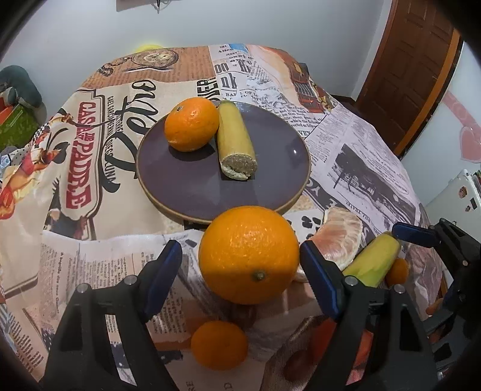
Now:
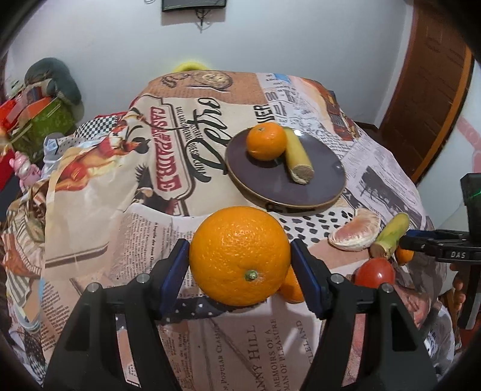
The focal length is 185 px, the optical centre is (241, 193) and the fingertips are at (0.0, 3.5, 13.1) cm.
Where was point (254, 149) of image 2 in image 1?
[170, 138]
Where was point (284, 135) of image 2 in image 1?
[216, 112]
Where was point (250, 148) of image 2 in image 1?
[167, 136]
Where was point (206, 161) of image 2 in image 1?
[119, 163]
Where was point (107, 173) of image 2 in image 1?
[28, 194]
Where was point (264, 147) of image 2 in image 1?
[181, 133]
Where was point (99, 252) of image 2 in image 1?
[34, 281]
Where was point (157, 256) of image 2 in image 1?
[62, 296]
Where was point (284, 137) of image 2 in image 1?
[216, 114]
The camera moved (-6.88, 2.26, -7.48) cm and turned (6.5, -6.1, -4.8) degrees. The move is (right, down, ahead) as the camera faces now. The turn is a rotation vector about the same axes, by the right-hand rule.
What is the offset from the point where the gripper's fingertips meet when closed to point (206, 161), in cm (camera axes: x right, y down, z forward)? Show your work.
Match in image 1: (119, 163)
Lens distortion: too large to triangulate
Estimated depth ~ 27.8 cm
Right of the camera = (x - centre x) * depth / focal length = (206 - 241) * 27.8 / 185 = -5.3 cm
Down from the camera = (y - centre y) * depth / focal length = (161 - 193) * 27.8 / 185 = -4.8 cm
Offset = (right, down, depth) - fingertips = (-5.3, -4.8, 27.8) - (0.0, 3.5, 13.1) = (-5.3, -8.3, 14.7) cm
If I closed now, would that point be between the fingertips? no
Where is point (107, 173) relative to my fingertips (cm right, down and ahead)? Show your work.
Match in image 1: (28, 194)
Lens distortion: too large to triangulate
Estimated depth ~ 21.6 cm
Right of the camera ~ -19.4 cm
Down from the camera ~ -2.9 cm
Offset = (right, down, depth) - fingertips = (-19.4, -2.9, 21.6) - (0.0, 3.5, 13.1) = (-19.4, -6.4, 8.5) cm
If I closed now, would that point be between the fingertips? no
